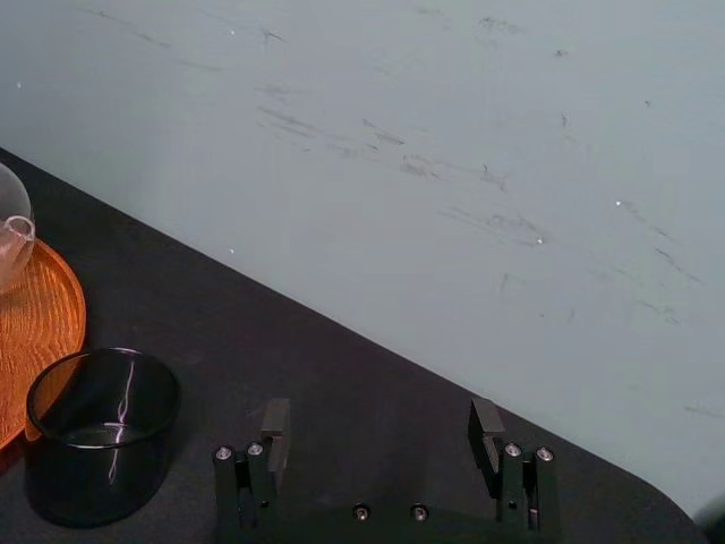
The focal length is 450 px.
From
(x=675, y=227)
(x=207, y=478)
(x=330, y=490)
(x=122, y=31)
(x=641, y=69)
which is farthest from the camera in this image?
(x=122, y=31)

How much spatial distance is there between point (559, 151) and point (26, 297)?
407 millimetres

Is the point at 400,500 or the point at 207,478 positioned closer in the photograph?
the point at 207,478

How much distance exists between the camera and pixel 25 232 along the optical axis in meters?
0.251

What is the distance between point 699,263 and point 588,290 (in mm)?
78

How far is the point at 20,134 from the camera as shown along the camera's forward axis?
19.52 inches

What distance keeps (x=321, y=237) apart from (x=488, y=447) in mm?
296

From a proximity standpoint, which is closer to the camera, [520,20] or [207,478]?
[207,478]

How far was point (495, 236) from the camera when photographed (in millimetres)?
373

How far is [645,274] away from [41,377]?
1.314 feet

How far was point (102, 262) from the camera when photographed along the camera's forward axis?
39.1cm

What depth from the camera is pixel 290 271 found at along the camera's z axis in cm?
44.6

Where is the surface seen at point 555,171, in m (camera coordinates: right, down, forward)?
(0.147, -0.083, 0.342)

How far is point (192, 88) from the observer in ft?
1.358

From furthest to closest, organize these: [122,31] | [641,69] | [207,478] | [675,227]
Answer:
1. [122,31]
2. [675,227]
3. [641,69]
4. [207,478]

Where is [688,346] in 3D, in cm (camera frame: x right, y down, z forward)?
(25.9, 5.4, 35.4)

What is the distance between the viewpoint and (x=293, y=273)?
44.5 cm

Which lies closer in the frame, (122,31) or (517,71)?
(517,71)

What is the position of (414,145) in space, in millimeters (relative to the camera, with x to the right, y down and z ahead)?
(41, -110, 369)

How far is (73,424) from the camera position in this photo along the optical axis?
0.796 ft

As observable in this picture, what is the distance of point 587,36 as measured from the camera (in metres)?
0.308

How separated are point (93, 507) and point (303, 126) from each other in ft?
1.030

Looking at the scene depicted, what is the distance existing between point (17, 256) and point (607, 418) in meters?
0.471
